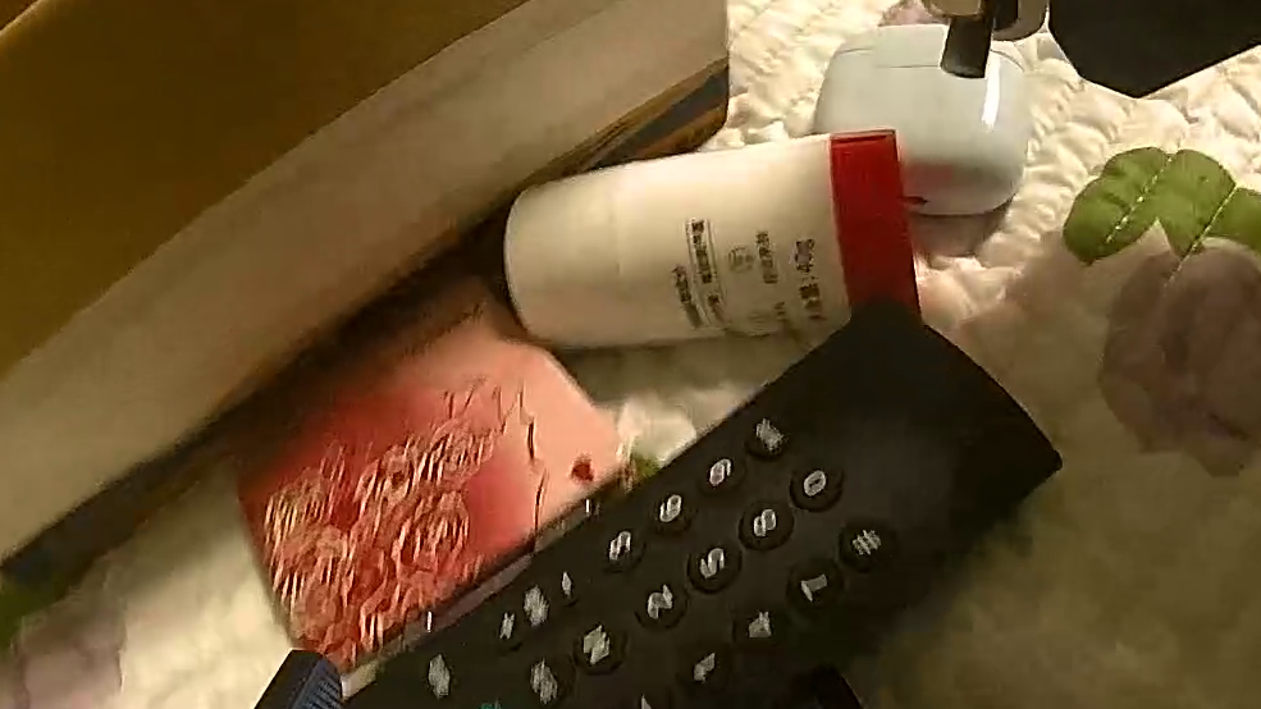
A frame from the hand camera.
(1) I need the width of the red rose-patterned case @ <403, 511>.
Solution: 7 cm
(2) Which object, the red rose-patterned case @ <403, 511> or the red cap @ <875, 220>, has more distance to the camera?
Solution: the red rose-patterned case
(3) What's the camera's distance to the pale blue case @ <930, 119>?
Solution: 12 cm
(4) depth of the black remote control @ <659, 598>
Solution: 11 cm
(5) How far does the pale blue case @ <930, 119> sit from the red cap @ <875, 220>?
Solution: 3 cm
